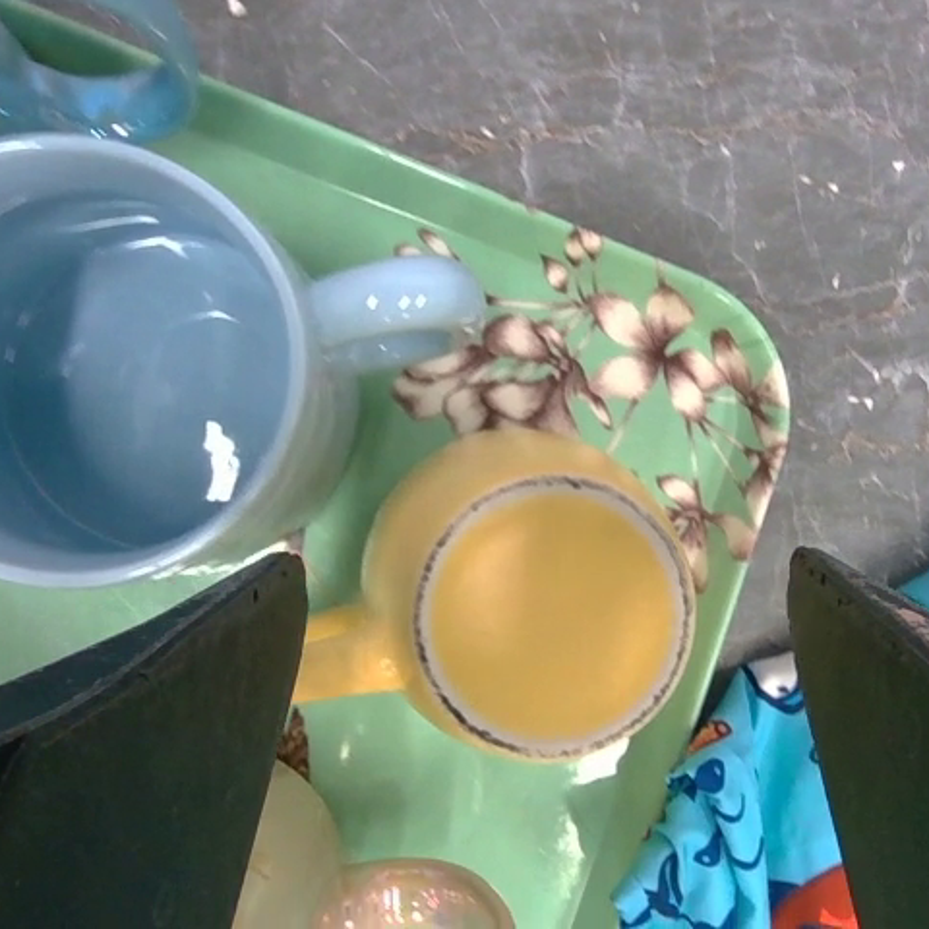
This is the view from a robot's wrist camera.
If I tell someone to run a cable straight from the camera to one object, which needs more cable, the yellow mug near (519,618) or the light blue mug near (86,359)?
the light blue mug
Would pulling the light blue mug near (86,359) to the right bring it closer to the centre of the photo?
yes
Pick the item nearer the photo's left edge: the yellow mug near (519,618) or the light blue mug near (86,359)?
the light blue mug
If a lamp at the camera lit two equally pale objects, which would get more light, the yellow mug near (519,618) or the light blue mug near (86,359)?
the yellow mug
